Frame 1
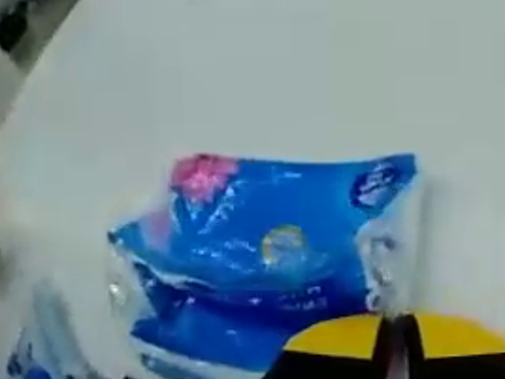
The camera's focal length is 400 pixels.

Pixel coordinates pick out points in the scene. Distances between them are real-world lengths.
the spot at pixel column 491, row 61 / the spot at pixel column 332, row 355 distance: 0.152 m
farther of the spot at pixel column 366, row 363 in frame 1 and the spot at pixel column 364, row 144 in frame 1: the spot at pixel column 364, row 144 in frame 1
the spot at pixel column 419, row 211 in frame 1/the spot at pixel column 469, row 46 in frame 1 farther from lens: the spot at pixel column 469, row 46 in frame 1
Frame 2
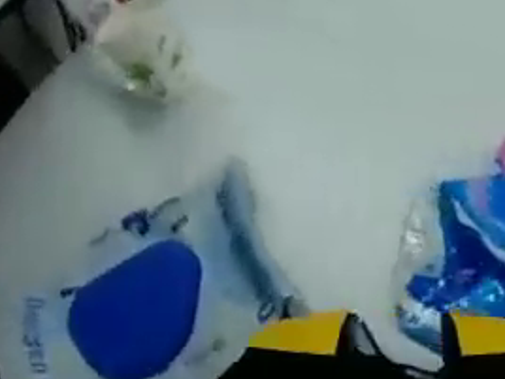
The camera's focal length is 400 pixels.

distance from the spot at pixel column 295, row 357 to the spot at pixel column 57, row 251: 0.278 m
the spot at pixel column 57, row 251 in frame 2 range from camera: 0.302 m
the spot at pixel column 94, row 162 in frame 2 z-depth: 0.343 m
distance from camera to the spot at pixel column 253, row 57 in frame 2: 0.328 m
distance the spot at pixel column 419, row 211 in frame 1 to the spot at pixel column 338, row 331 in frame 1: 0.070 m
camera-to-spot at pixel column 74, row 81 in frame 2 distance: 0.477 m
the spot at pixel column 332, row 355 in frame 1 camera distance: 0.086 m
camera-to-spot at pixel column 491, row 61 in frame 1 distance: 0.155 m
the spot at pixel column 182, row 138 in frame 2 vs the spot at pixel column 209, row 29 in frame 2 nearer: the spot at pixel column 182, row 138 in frame 2
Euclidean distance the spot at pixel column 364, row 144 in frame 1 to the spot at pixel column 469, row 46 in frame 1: 0.074 m
